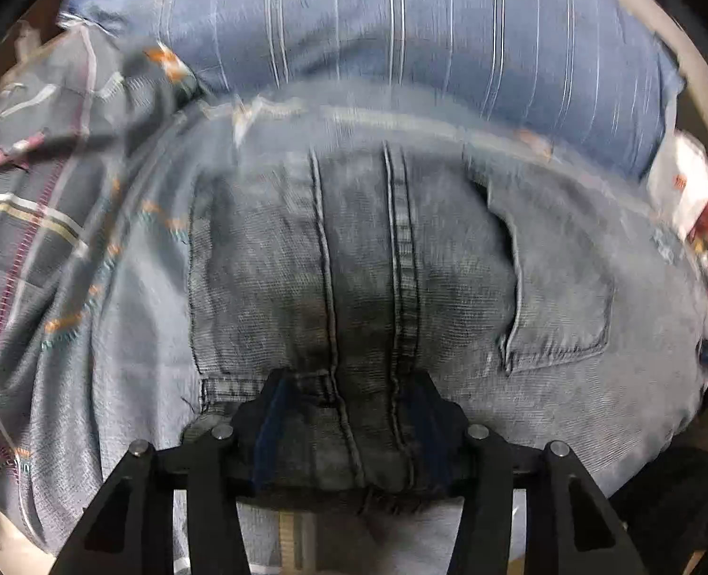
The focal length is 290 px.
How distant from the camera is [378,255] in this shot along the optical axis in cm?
11.8

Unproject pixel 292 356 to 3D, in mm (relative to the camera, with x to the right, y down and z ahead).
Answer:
(-24, 26, 108)

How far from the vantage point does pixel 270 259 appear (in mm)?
117

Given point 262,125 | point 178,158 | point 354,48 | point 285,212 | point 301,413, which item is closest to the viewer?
point 301,413

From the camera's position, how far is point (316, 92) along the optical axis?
0.901ft

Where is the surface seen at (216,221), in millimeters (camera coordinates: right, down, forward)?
(-64, -31, 124)

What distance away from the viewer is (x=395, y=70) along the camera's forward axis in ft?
0.98

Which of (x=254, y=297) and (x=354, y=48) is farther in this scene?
(x=354, y=48)

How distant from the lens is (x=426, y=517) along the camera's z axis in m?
0.09

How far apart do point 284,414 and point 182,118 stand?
12.00 inches

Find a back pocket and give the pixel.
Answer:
(559, 285)

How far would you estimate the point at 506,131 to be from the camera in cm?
32.1

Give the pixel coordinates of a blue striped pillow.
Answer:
(418, 48)

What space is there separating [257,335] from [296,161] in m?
0.09

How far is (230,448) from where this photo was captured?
0.212 ft

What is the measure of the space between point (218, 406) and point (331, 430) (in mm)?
49

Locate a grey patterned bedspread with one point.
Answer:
(53, 242)

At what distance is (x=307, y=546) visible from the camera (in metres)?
0.08

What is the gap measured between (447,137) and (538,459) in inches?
11.20

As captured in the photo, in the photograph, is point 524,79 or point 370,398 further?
point 524,79
